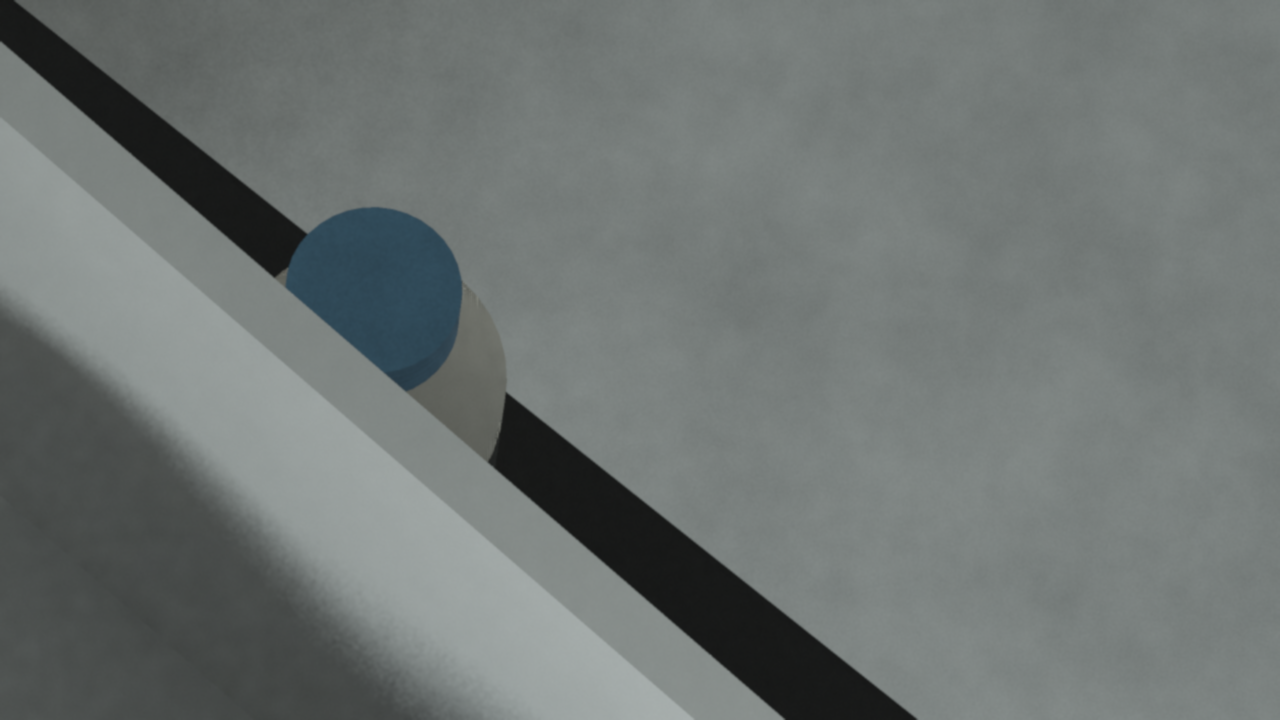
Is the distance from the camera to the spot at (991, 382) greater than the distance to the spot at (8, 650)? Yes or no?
yes
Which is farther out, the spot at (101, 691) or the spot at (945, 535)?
the spot at (945, 535)
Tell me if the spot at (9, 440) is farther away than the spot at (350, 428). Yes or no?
yes
